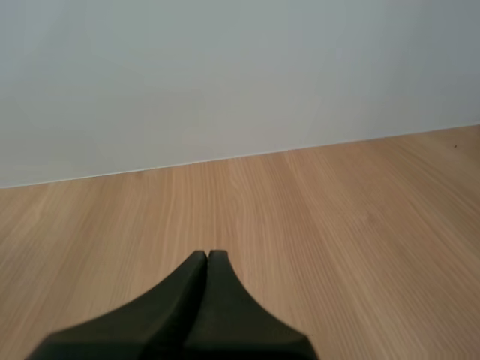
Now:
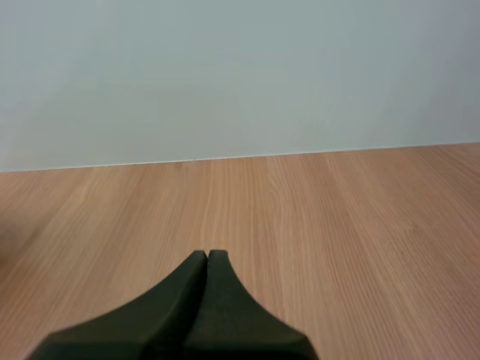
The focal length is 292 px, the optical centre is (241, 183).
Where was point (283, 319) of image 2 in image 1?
hidden
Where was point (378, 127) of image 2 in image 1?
[332, 123]
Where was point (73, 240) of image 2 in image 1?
[28, 261]
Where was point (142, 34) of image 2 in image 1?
[88, 43]
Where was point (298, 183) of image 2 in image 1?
[259, 183]
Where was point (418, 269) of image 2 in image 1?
[374, 256]
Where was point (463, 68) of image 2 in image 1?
[403, 64]
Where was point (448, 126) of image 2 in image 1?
[395, 119]
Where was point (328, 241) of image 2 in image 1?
[289, 238]
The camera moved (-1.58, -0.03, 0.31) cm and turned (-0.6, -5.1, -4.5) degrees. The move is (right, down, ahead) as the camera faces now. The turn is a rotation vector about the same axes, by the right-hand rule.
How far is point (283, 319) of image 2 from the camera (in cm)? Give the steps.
Match in image 1: hidden, so can't triangulate
Depth by eye ≈ 22.8 cm
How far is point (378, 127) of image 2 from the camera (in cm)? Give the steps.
Match in image 1: (332, 123)
Lens distortion: small
With the camera's turn undone = (332, 123) rotated by (0.6, 5.1, 4.5) degrees = (366, 126)
Disparity in x = 366 - 378 = -12 px
Pixels from centre = 366 - 241 = 125 px
Depth = (focal length * move right - pixels from centre * move ahead) / disparity = (292 * (-1.58) - 125 * 0.31) / (-12) = (-461.36 - 38.75) / (-12) = -500.11 / (-12) = 41.7 cm
